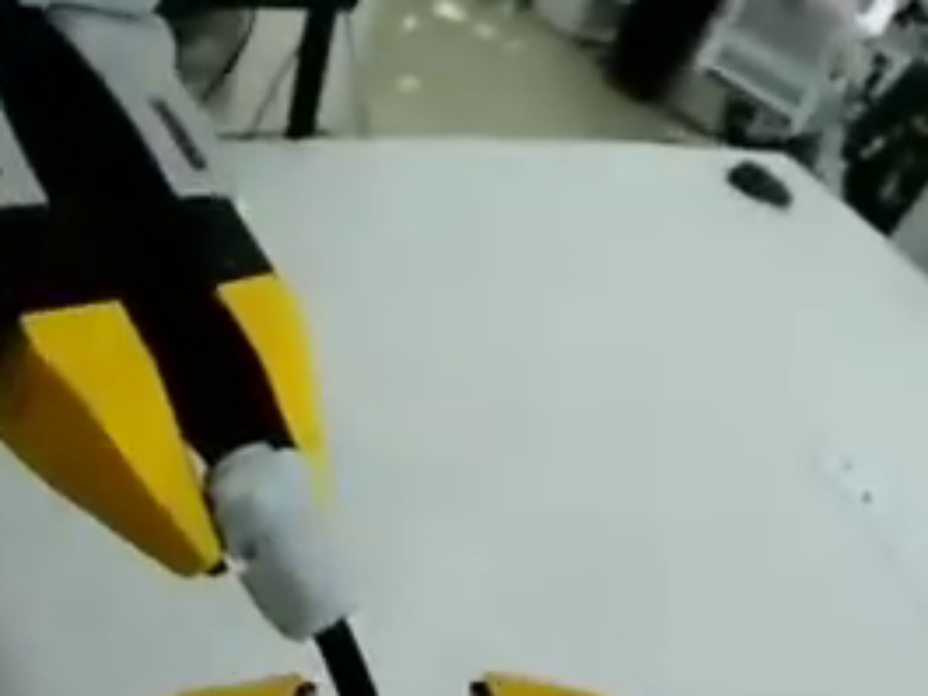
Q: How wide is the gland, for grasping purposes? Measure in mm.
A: 17 mm.
